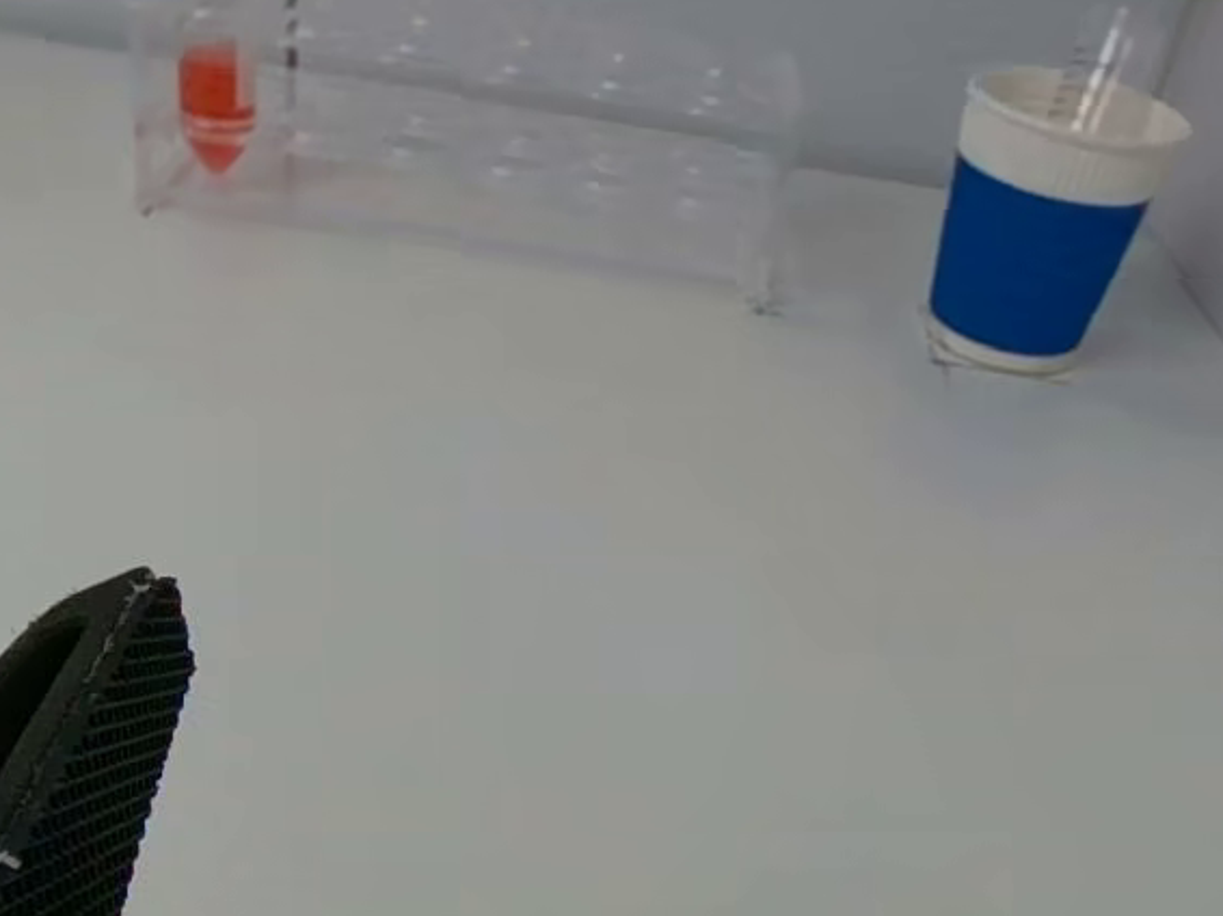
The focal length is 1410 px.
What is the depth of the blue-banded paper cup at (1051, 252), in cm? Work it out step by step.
Physical size ≈ 10.0 cm
Endpoints: (1029, 372), (1082, 89)
Size in pixels = √((1082 − 1029)² + (372 − 89)²) = 288 px
Distance from the camera = focal length × physical size / size in pixels = 1410 × 10.0 / 288 = 49.0 cm
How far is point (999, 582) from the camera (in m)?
0.40
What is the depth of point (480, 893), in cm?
28.3
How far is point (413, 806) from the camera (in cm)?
29.8
